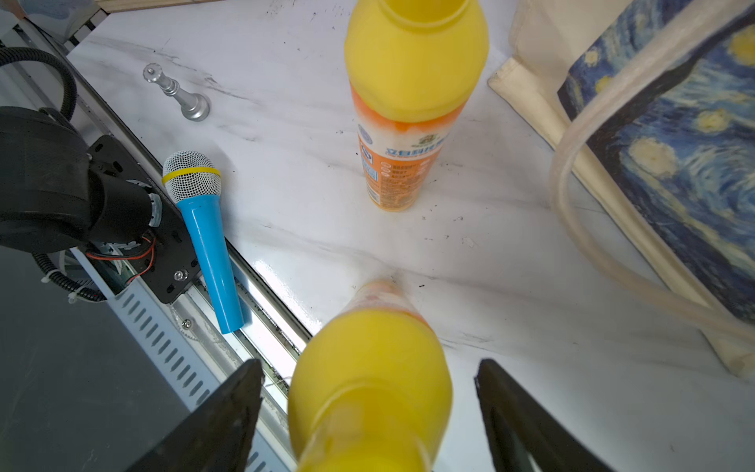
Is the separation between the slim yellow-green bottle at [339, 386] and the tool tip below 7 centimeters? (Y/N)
Y.

